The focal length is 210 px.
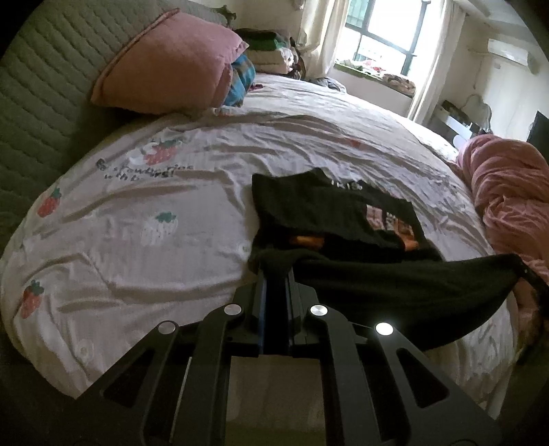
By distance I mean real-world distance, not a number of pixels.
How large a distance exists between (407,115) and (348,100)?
6.121 feet

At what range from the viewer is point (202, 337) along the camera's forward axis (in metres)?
0.060

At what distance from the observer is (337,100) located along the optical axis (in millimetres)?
1210

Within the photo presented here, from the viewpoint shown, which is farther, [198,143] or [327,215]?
[198,143]

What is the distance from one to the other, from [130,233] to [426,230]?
25.56 inches

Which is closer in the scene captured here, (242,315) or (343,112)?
(242,315)

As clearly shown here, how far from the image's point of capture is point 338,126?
0.747 metres

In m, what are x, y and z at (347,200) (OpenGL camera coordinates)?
(0.155, 0.038, -0.429)

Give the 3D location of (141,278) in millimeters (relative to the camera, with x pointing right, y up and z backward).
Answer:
(-180, -81, -240)

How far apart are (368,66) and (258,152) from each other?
3.071 metres

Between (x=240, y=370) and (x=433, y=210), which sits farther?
(x=433, y=210)

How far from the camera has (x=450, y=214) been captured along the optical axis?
505mm

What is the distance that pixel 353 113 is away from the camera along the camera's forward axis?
1067 millimetres

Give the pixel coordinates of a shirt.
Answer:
(394,284)

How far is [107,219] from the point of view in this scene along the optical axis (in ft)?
0.959

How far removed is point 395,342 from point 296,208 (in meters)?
0.335

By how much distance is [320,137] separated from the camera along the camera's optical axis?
648mm

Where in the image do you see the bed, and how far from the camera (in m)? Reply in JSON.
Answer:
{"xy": [137, 240], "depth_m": 0.284}

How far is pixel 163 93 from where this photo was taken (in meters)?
0.495
